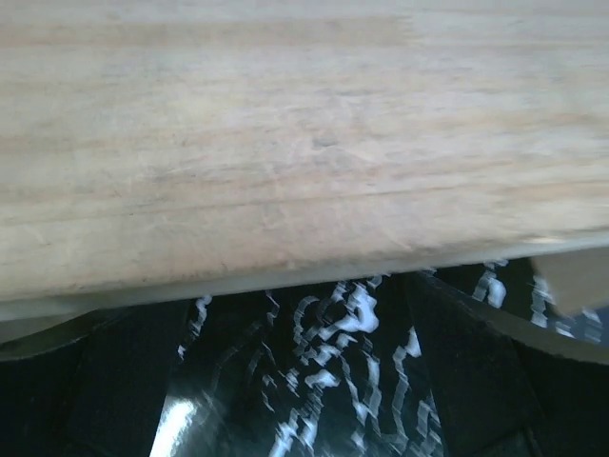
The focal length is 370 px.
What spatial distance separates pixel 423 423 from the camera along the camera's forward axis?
0.917ft

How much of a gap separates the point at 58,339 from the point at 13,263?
0.02 meters

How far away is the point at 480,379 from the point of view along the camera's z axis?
0.295ft

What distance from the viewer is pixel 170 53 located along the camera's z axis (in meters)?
0.12

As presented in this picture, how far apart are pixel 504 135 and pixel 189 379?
0.26m

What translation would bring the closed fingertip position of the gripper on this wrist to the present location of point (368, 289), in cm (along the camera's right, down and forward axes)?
(5.6, 3.1, 17.3)

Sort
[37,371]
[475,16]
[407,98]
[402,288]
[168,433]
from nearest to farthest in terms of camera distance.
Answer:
[37,371]
[407,98]
[475,16]
[168,433]
[402,288]

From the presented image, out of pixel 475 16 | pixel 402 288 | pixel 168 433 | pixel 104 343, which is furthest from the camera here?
pixel 402 288

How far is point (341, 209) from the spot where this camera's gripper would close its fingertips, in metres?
0.05

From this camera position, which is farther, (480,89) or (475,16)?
(475,16)

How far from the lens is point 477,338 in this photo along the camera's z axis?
0.09 m

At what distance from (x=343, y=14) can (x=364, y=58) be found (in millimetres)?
25

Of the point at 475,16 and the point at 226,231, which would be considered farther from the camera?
the point at 475,16

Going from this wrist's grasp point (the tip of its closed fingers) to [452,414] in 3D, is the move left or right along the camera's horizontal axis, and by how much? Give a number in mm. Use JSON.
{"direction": "right", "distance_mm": 44}

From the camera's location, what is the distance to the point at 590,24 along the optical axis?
16.3 centimetres

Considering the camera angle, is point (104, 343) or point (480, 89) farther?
point (480, 89)

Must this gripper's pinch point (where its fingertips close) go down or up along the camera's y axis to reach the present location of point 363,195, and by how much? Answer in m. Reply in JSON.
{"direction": "up", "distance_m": 0.030}

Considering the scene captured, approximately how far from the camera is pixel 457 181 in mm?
112

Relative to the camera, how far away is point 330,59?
13.0cm

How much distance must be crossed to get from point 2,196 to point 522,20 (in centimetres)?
19.9

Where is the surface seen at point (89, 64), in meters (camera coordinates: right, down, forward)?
(-0.068, -0.052, 0.115)

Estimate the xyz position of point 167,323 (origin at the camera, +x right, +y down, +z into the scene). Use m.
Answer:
(-0.046, 0.030, 0.124)

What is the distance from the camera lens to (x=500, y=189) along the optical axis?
113 millimetres

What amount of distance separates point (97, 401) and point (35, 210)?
1.91 inches

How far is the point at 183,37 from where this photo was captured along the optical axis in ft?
0.41

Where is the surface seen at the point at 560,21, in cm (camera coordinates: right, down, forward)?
(11.2, -9.2, 16.1)

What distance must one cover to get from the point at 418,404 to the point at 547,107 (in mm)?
234
